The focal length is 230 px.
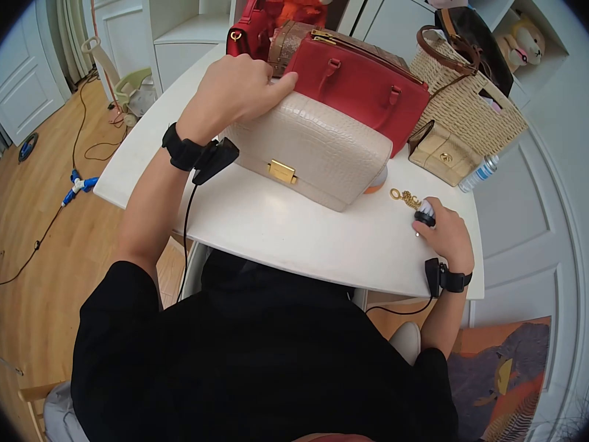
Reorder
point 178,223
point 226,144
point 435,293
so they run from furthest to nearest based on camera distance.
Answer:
point 435,293
point 178,223
point 226,144

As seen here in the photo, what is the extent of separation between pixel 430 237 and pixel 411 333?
193 mm

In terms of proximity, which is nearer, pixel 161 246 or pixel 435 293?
pixel 161 246

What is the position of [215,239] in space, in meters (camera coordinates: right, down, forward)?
(-0.120, 0.027, 0.329)

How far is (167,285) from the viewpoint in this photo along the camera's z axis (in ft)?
2.972

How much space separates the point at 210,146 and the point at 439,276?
41.2 centimetres

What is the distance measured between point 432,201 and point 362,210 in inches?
5.76

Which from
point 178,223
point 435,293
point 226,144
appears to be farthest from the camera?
point 435,293

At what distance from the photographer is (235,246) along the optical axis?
0.333 meters

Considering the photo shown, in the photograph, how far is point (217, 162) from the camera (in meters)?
0.272

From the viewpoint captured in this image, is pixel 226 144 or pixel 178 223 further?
pixel 178 223

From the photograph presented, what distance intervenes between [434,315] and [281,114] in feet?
1.419

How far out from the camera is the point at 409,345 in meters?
0.346

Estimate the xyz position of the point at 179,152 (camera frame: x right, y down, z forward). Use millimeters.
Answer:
(-126, -75, 217)

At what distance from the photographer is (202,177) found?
28.1cm

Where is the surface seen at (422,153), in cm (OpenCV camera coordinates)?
(31.6, -16.8, 47.8)

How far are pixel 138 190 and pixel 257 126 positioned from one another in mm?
180

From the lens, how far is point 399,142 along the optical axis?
17.07 inches

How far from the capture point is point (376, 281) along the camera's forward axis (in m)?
0.359

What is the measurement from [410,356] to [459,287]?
158mm

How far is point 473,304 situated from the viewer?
37.03 inches

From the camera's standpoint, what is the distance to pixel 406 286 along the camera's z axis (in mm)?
366

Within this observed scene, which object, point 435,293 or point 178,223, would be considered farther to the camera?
point 435,293
